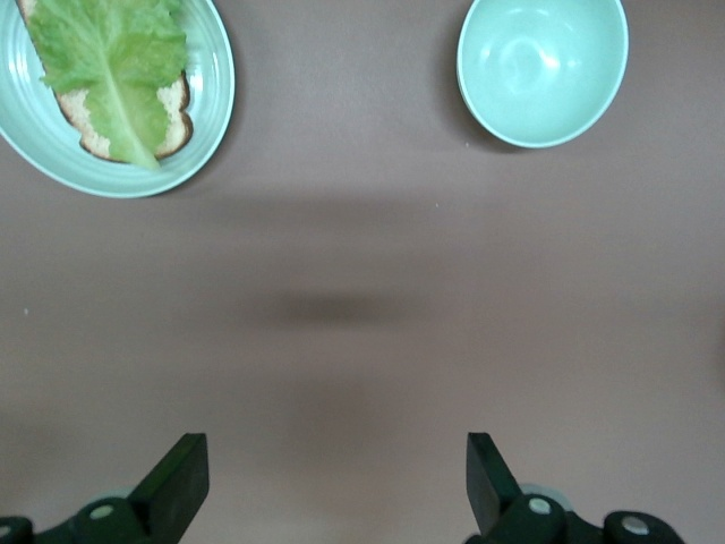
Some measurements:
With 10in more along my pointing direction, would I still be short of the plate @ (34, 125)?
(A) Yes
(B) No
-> B
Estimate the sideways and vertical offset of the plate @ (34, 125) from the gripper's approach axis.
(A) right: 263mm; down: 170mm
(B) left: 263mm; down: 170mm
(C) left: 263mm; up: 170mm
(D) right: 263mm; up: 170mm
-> C
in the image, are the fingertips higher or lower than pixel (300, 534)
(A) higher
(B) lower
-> A
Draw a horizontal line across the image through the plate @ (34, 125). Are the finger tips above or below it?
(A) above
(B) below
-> B
